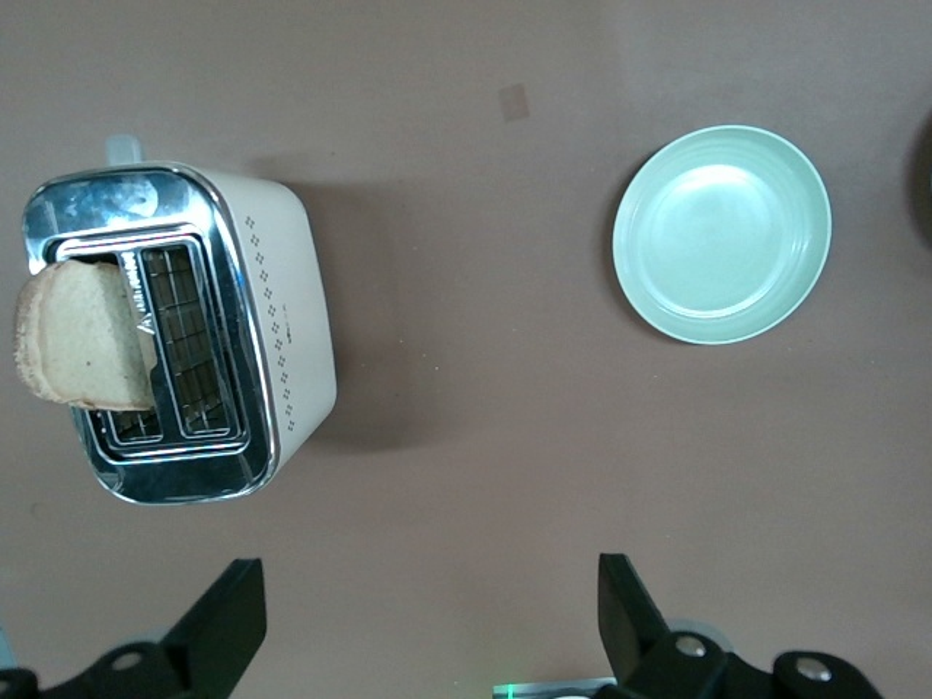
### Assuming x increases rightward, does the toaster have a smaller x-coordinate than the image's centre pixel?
yes

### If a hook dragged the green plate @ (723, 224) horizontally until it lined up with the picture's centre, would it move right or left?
left

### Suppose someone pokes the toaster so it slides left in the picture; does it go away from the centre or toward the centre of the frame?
away from the centre

